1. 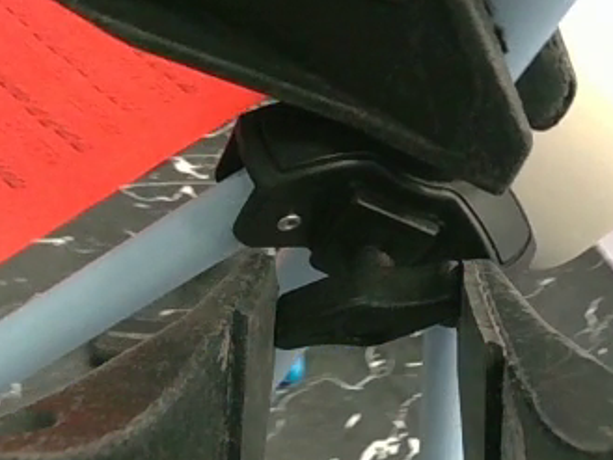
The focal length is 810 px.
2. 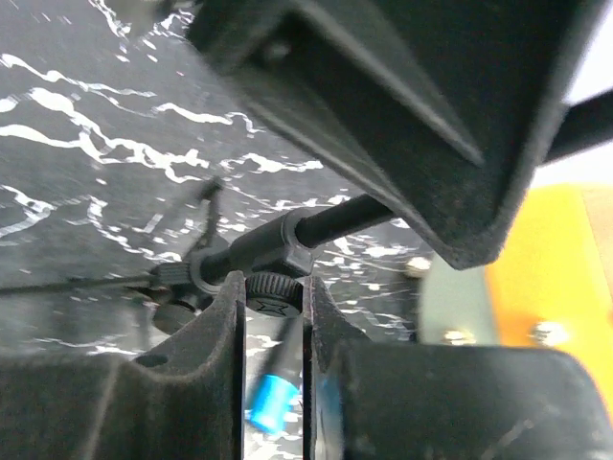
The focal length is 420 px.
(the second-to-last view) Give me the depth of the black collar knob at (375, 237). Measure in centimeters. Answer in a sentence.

The photo places the black collar knob at (375, 237) at a depth of 14.2 centimetres.

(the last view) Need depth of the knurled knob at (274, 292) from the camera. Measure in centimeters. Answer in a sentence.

The depth of the knurled knob at (274, 292) is 13.9 centimetres.

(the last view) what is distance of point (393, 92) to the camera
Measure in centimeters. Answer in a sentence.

The z-distance from the camera to point (393, 92) is 7.3 centimetres.

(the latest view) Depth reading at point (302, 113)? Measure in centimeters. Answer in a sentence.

Point (302, 113) lies at roughly 8.5 centimetres from the camera.

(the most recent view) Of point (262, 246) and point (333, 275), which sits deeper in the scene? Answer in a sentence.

For point (262, 246) versus point (333, 275), the deeper object is point (333, 275).

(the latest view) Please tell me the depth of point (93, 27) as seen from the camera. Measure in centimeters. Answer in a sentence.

Along the camera's viewing axis, point (93, 27) is 28.8 centimetres out.

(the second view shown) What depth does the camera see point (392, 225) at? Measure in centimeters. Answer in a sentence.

The scene depth at point (392, 225) is 44.4 centimetres.

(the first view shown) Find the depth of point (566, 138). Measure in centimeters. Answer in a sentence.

Point (566, 138) is at a depth of 41.2 centimetres.

